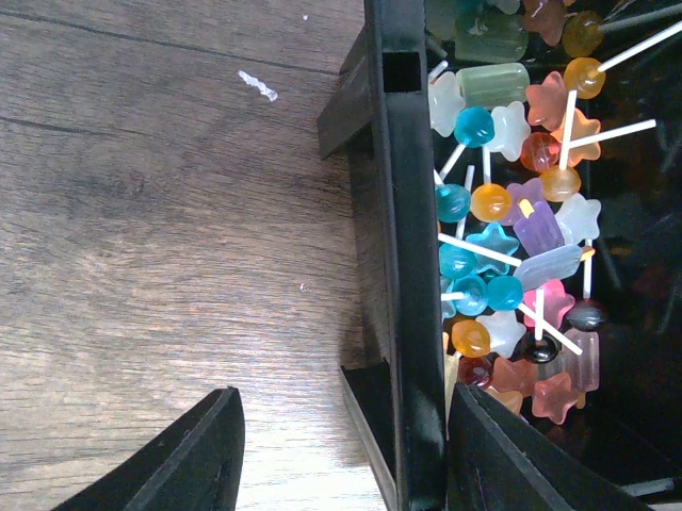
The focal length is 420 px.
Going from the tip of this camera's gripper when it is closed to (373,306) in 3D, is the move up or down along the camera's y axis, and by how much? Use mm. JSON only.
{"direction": "up", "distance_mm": 18}

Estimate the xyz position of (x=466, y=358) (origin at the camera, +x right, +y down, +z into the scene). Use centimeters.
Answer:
(4.7, 3.8, 16.1)

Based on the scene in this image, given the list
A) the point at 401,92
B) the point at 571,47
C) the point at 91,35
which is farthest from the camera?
the point at 571,47

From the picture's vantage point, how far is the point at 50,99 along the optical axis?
13.3cm

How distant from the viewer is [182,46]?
138 millimetres

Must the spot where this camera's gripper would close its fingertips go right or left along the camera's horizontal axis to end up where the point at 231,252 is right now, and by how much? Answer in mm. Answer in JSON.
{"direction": "left", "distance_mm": 41}

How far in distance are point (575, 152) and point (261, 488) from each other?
6.96 inches

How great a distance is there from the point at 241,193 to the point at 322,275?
0.136 feet

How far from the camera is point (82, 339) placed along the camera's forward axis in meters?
0.14

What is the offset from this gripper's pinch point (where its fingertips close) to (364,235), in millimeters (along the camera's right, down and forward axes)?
(6, -43, 50)

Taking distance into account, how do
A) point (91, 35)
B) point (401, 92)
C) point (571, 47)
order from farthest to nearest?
point (571, 47) → point (91, 35) → point (401, 92)

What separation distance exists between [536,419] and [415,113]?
14.9 cm

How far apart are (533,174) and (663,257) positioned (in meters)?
0.05

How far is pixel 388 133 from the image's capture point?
2.65 inches

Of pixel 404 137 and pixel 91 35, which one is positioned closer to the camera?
pixel 404 137

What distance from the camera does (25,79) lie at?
131 mm

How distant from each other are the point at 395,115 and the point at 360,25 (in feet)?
0.33

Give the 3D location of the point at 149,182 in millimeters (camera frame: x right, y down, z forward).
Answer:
(-67, -26, 141)

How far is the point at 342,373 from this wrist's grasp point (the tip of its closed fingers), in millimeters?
61

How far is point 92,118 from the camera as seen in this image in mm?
135

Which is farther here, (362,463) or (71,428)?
(362,463)

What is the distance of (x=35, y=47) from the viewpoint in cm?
13.0

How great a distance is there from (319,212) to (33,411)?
0.395ft

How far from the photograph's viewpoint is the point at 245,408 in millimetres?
156

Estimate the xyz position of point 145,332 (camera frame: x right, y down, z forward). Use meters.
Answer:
(-0.070, 0.026, 0.146)

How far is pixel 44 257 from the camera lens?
0.450ft
